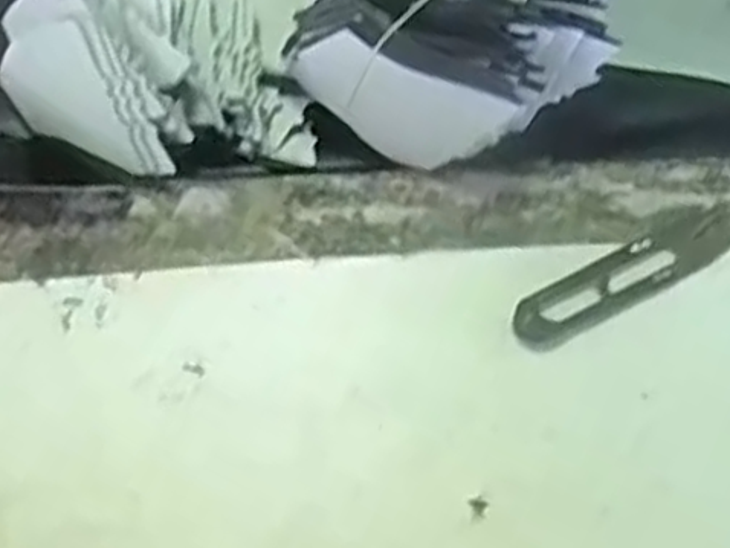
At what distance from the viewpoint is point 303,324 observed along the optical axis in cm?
42.3

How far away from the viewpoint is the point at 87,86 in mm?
450

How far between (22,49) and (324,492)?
9.34 inches

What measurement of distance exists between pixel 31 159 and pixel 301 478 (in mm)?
218

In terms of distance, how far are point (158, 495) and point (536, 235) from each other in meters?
0.18

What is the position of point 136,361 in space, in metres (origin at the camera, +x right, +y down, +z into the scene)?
(-0.088, 0.033, 0.417)

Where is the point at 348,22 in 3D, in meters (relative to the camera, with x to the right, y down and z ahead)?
(-0.006, -0.101, 0.431)

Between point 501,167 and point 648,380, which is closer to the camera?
point 648,380

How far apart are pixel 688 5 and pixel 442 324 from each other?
21.1 centimetres

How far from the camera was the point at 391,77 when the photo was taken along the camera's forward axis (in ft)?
1.41

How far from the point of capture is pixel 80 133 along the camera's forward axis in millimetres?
462

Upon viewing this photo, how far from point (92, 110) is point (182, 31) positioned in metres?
0.05

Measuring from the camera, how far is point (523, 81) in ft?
1.37

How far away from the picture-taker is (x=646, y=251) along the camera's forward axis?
1.423 ft

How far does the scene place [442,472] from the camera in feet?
1.29

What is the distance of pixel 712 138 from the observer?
468 mm

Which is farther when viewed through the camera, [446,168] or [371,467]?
[446,168]

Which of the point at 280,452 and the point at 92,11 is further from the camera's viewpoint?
the point at 92,11

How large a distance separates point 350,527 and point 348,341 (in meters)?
0.07

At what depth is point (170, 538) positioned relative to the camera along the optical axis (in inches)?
15.06

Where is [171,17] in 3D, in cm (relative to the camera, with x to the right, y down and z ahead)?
(-8.1, -10.8, 45.3)
